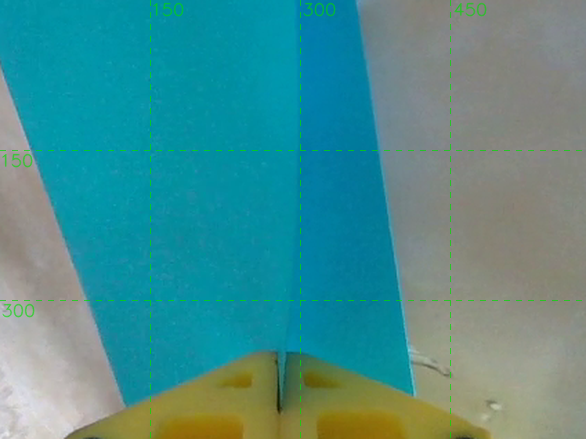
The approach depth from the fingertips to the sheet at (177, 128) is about 0.9 in.
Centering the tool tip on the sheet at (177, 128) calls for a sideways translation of 0.7 in left.
